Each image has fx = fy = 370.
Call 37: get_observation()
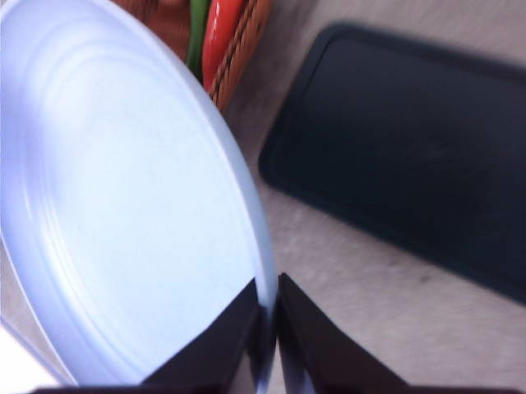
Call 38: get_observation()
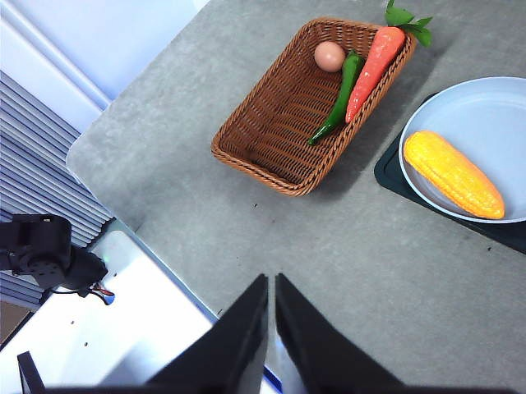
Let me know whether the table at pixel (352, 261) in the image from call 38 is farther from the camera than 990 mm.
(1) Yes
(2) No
(2) No
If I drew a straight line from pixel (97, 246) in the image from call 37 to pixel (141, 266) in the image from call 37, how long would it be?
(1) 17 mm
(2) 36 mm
(2) 36 mm
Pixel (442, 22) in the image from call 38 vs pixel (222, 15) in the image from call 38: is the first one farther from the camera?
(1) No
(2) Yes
(1) No
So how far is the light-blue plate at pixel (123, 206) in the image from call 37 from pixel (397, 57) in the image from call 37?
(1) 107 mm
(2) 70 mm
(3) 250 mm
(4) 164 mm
(3) 250 mm
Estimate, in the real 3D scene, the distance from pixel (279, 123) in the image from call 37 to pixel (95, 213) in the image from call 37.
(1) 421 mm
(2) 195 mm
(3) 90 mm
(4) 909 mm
(2) 195 mm
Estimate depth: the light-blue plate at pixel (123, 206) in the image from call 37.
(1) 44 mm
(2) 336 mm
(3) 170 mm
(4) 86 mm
(3) 170 mm
